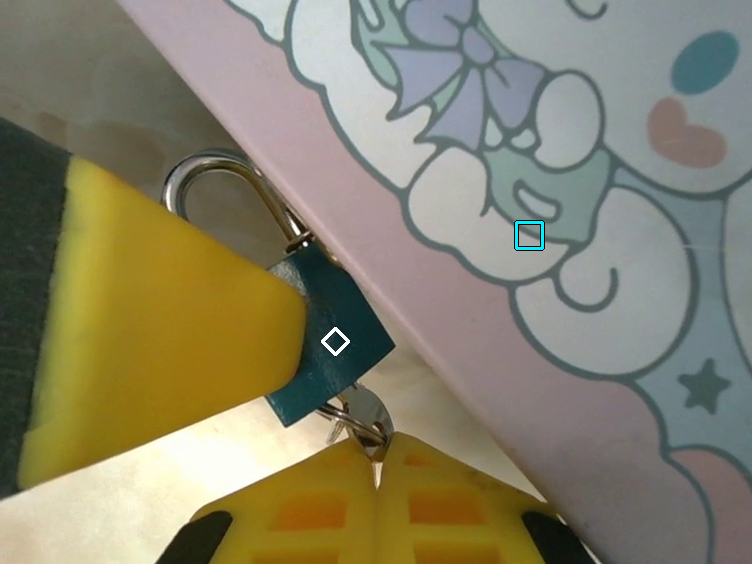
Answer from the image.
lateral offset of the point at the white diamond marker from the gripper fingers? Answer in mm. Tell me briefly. Approximately 8mm to the left.
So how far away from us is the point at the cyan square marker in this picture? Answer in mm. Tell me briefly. Roughly 50mm from the viewpoint.
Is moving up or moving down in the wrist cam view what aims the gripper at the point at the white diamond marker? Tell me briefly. Go up.
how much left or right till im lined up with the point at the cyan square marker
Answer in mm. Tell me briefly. Looks like 16mm to the right.
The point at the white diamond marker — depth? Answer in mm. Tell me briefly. I'd estimate 79mm.
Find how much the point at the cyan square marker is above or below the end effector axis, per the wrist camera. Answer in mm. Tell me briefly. Should be 56mm up.
